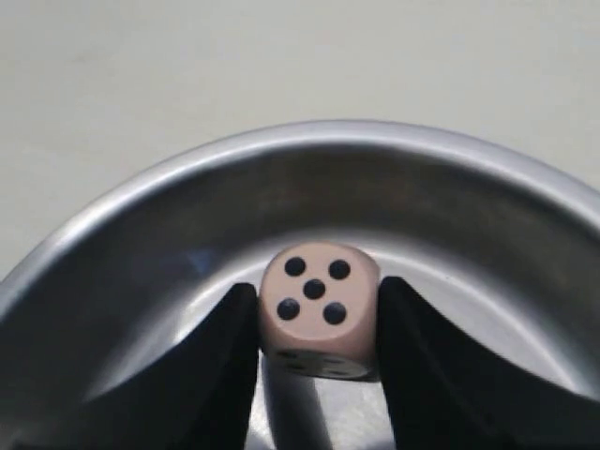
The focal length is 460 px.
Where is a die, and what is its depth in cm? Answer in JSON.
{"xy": [317, 297], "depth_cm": 11.0}
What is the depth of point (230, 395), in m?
0.085
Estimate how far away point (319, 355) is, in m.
0.107
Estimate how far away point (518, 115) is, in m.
0.172
